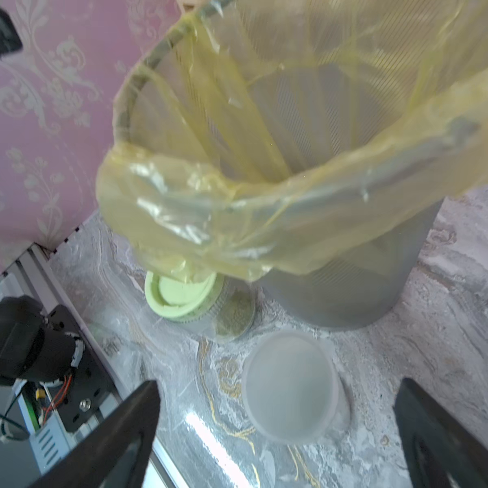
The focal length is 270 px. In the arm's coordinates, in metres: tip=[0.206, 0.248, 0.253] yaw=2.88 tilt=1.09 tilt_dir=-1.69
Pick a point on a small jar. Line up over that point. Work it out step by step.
Small jar: at (212, 309)
Going straight down, the gripper lands at: (306, 412)
Error right in the image ≈ -0.096 m
Error up in the image ≈ 0.086 m
Image right, in the arm's axes = (cos(yaw), sin(yaw)) = (cos(2.88), sin(2.88)) = (-0.966, 0.259)
Image up, in the arm's axes = (-sin(yaw), cos(yaw)) = (-0.259, -0.966)
Move = error right × image right + error up × image up = -0.096 × (-0.966, 0.259) + 0.086 × (-0.259, -0.966) = (0.070, -0.108) m
New position = tip + move = (0.206, 0.248) + (0.070, -0.108) = (0.276, 0.140) m
Distance to move = √(0.070² + (-0.108)²) = 0.129 m
Already lined up (within 0.02 m)? 0.129 ≥ 0.02, so no
